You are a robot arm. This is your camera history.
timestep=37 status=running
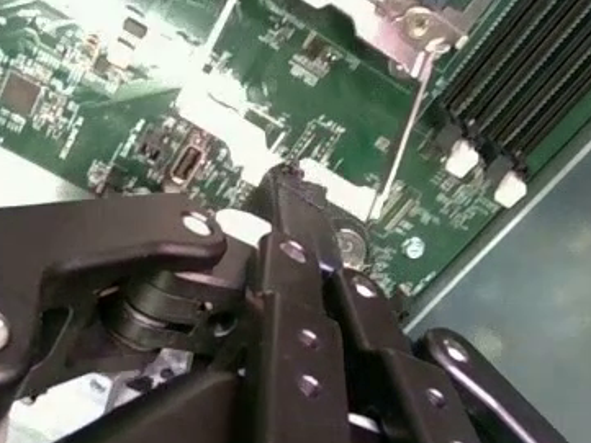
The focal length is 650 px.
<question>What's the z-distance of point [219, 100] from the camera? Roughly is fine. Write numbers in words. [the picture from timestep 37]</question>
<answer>twenty-one centimetres</answer>
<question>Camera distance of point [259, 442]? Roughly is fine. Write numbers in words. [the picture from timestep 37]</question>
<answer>seven centimetres</answer>
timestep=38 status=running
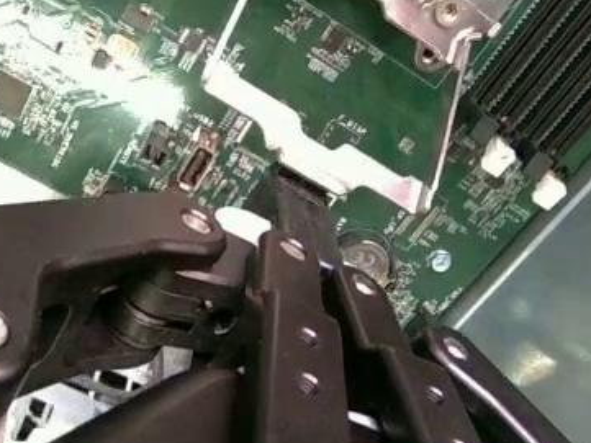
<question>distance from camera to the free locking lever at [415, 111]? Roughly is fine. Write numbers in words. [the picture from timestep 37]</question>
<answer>twenty-one centimetres</answer>
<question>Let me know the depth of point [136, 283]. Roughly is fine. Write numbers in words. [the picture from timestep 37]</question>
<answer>eleven centimetres</answer>
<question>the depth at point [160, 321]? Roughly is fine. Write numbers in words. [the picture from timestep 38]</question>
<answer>eleven centimetres</answer>
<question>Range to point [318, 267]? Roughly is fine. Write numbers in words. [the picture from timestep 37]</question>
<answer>thirteen centimetres</answer>
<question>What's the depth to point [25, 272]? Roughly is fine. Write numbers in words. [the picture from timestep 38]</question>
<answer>eight centimetres</answer>
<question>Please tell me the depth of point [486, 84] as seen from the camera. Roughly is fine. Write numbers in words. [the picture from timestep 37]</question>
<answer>twenty-one centimetres</answer>
